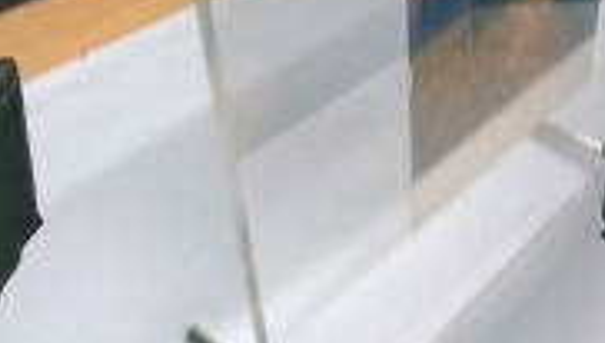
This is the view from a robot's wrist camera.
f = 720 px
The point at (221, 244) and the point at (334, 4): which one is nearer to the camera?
The point at (334, 4)
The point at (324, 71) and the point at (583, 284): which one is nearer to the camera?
The point at (324, 71)
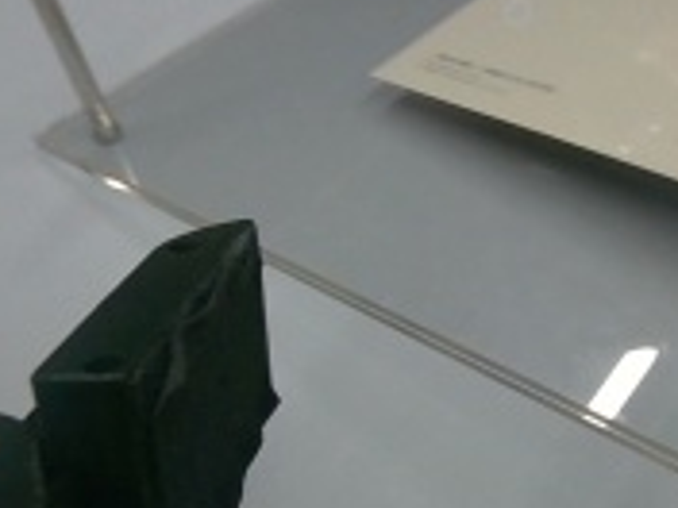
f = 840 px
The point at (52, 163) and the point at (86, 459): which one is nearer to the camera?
The point at (86, 459)
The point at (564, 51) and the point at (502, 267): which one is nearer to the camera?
The point at (502, 267)
